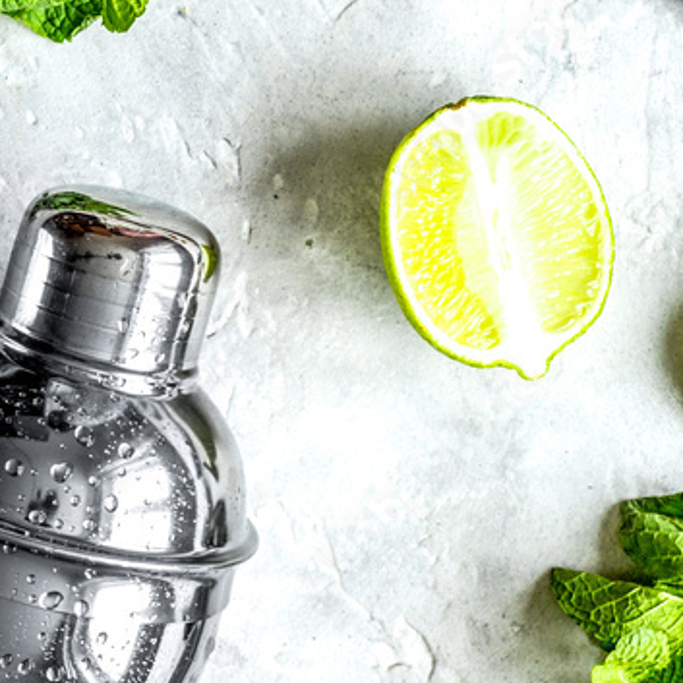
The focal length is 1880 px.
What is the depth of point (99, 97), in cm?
45.5
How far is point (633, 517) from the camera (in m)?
0.450
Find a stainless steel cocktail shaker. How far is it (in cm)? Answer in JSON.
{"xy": [18, 639], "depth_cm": 39.0}
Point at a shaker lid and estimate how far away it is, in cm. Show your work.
Position in the image: (111, 283)
Opposite edges: (8, 266), (211, 298)
Apparent size = sqrt((211 - 8)**2 + (298 - 266)**2) = 206 px
Real size ~ 4.4 cm
Depth = focal length * real size / apparent size = 1880 * 4.4 / 206 = 40.2 cm
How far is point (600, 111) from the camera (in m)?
0.464
